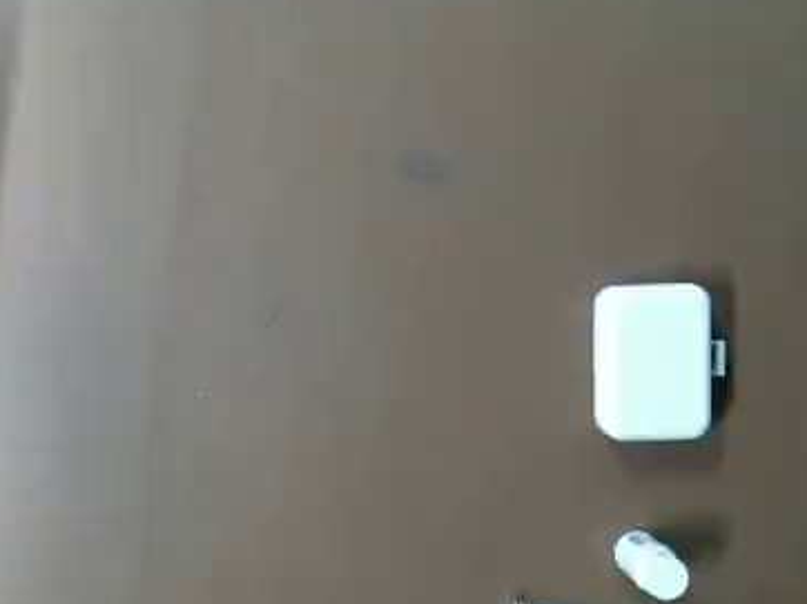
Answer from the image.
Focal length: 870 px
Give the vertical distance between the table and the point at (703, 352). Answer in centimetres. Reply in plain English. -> Its height is 3.3 cm.
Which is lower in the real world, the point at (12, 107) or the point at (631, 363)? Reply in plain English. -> It's the point at (12, 107).
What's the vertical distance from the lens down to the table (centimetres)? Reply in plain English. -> The camera is at 63.1 cm.
